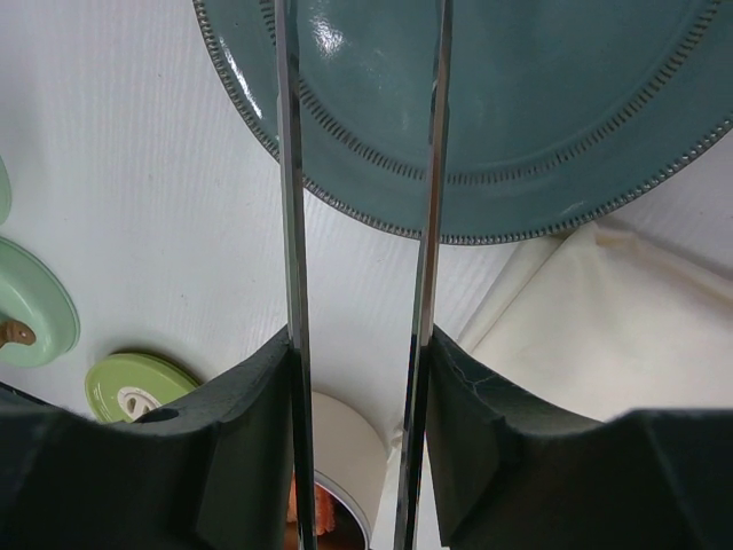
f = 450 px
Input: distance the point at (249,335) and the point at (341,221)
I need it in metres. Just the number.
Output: 0.111
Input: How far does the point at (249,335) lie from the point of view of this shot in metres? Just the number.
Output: 0.297
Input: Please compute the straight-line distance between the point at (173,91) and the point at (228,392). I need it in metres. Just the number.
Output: 0.195
